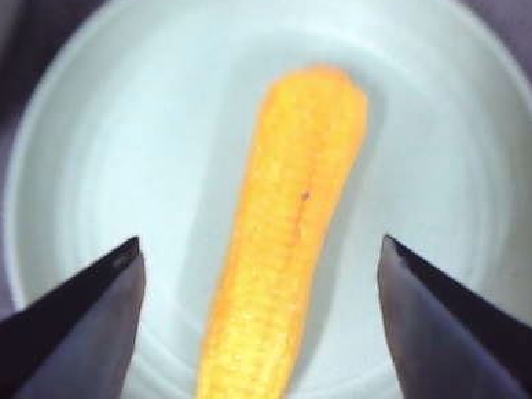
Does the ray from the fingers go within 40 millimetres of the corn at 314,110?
yes
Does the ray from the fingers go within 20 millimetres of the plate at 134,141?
no
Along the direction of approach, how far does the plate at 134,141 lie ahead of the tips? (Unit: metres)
0.120 metres along the approach axis.
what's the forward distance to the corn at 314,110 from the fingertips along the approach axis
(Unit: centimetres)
About 8.7 centimetres, forward only.
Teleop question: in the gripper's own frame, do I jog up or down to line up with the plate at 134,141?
It's down.
